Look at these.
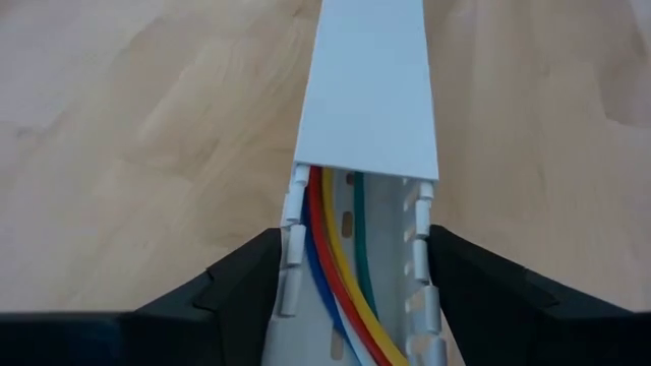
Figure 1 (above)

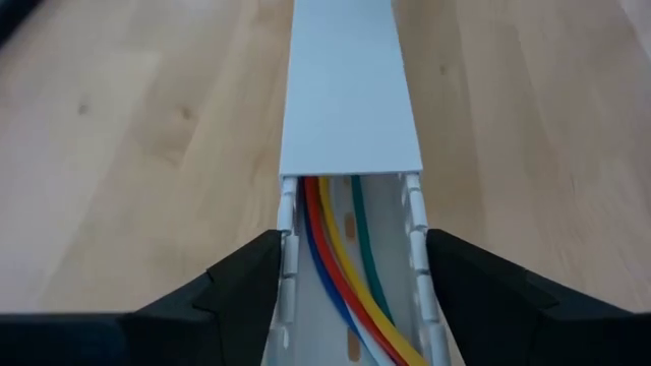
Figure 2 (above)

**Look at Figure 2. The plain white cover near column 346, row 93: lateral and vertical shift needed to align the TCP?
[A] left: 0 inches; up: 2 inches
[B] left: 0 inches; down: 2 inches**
A

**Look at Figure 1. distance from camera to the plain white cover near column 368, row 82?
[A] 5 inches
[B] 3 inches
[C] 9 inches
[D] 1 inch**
A

